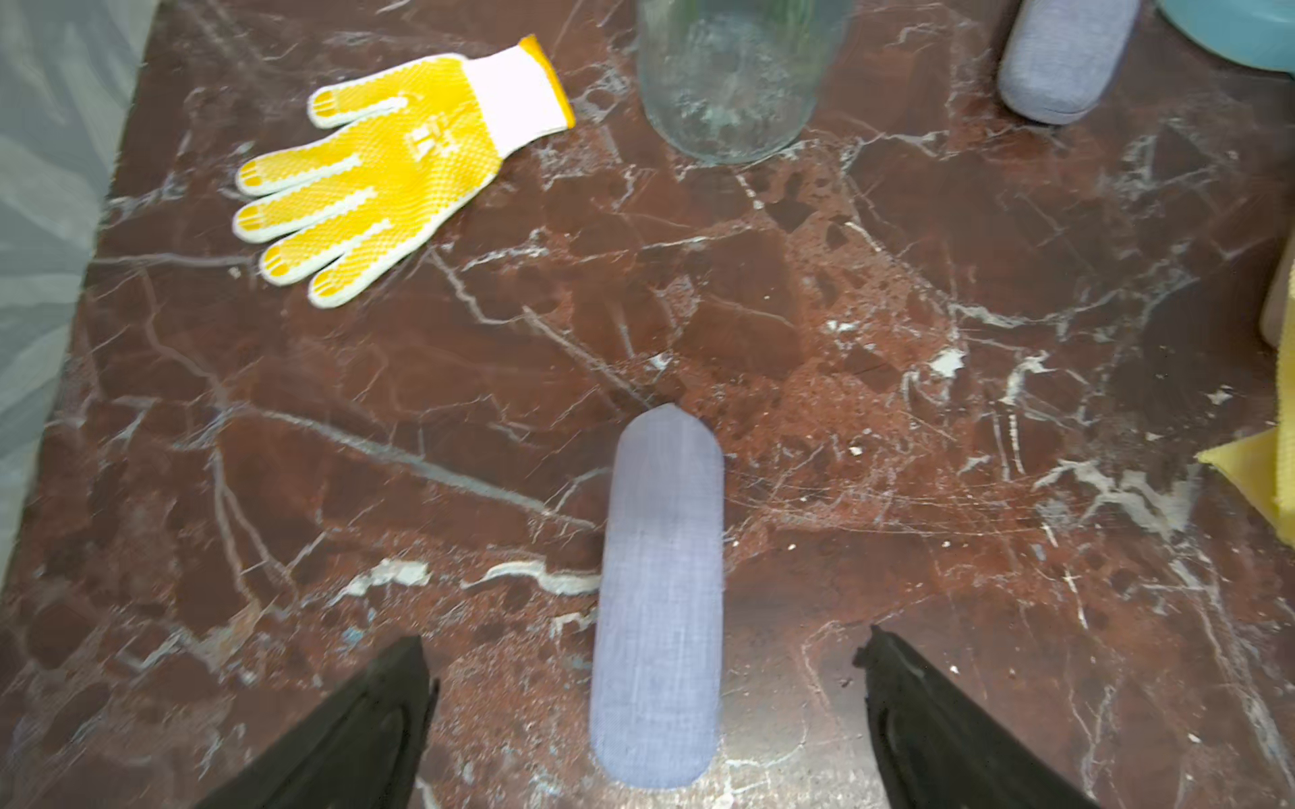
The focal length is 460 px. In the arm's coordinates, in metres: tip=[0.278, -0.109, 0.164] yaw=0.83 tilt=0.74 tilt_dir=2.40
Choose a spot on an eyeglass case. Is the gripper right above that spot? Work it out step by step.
Eyeglass case: at (658, 594)
Where the gripper would land: (645, 591)
Offset right in the image ≈ 0.006 m
Offset up in the image ≈ -0.002 m
Image right, in the arm's axes = (cos(yaw), sin(yaw)) = (cos(0.83), sin(0.83)) = (0.675, 0.738)
Image up, in the arm's axes = (-sin(yaw), cos(yaw)) = (-0.738, 0.675)
Move = offset right × image right + offset up × image up = 0.006 × (0.675, 0.738) + (-0.002) × (-0.738, 0.675) = (0.006, 0.003) m
Goal = tip + move = (0.278, -0.109) + (0.006, 0.003) = (0.284, -0.106) m
Distance to move = √(0.006² + 0.003²) = 0.007 m
Lined up (within 0.02 m)? 0.007 < 0.02, so yes
